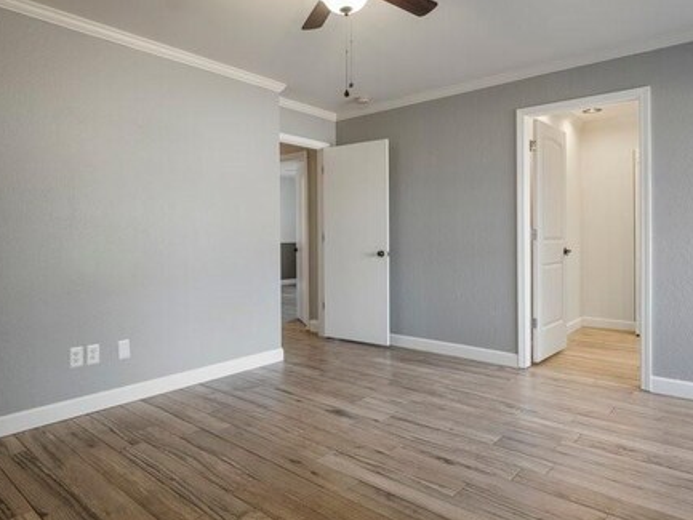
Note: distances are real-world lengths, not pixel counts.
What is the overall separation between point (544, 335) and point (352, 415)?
6.98 feet

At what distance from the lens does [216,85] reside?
3.53m

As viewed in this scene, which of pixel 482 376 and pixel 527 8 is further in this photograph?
pixel 482 376

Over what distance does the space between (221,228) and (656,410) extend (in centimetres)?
315

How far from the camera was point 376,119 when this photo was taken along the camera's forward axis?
4.80m

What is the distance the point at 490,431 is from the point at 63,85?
10.5ft

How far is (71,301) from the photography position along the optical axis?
2.74m

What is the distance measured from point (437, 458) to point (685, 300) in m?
2.17

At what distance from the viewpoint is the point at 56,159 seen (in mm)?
2651

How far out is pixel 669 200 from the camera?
3.36m

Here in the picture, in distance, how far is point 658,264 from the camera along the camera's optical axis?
343cm

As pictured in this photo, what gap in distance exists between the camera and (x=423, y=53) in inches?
135

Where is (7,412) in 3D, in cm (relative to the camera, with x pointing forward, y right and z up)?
(251, -187, -83)

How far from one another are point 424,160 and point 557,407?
2369 millimetres

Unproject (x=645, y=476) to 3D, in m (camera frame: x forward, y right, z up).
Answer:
(2.31, 1.34, -0.97)

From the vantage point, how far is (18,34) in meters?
2.47

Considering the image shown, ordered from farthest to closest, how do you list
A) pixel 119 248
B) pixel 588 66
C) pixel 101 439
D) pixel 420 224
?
pixel 420 224, pixel 588 66, pixel 119 248, pixel 101 439

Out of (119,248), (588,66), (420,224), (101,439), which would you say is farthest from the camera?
(420,224)

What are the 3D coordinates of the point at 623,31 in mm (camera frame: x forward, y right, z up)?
(3155, 1794, 1500)

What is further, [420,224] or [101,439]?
[420,224]

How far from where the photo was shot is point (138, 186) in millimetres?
3052

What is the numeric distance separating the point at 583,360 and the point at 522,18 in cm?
289

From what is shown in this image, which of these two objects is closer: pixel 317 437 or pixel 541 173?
pixel 317 437
